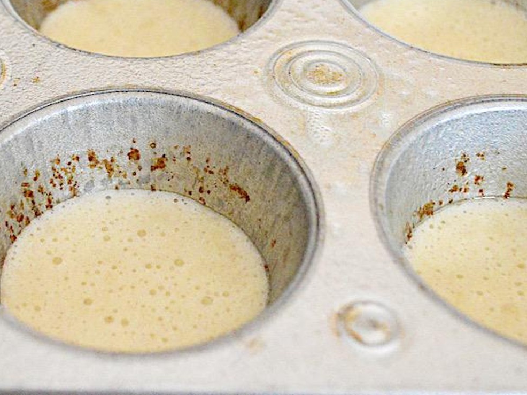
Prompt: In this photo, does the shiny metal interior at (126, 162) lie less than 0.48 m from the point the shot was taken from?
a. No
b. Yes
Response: b

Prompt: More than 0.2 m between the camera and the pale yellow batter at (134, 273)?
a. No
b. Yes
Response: b

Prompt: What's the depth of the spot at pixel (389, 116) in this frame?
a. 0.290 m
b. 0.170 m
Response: a

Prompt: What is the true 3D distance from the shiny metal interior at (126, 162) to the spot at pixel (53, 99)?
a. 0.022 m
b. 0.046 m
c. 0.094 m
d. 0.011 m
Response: a

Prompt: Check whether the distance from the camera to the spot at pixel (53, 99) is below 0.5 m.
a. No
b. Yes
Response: b

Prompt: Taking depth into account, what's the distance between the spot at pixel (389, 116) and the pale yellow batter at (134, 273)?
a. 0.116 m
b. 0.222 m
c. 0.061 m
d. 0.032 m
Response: c

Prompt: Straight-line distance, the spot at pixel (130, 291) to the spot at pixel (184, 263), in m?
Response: 0.013 m

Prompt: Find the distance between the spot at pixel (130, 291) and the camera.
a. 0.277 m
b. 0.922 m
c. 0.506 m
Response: a

